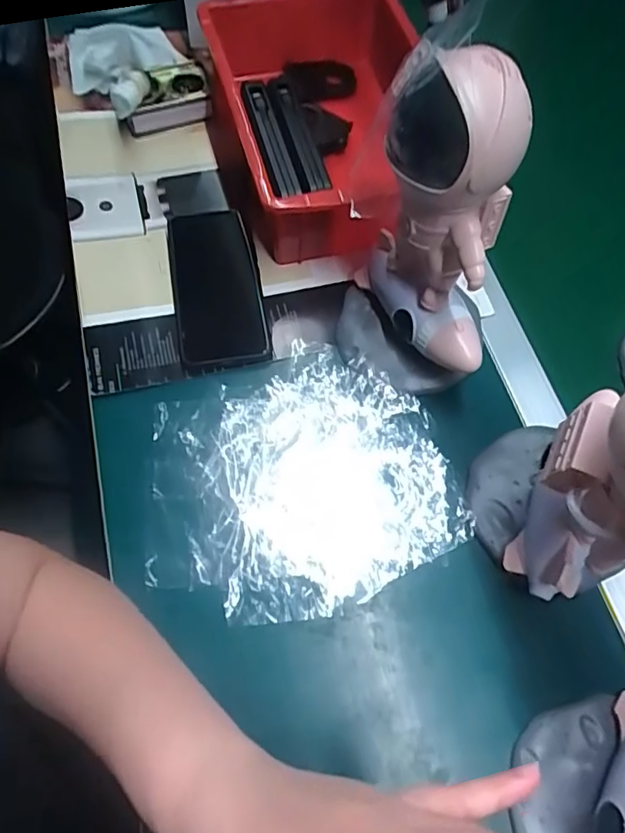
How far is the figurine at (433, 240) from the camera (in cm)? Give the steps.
Endpoints: (477, 44), (402, 388)
Physical span ≈ 24.7 cm
Span in the image = sqrt((477 - 402)^2 + (388 - 44)^2) = 352 px
Focal length ≈ 550 px
Depth = focal length * physical span / span in the image = 550 * 24.7 / 352 = 38.6 cm
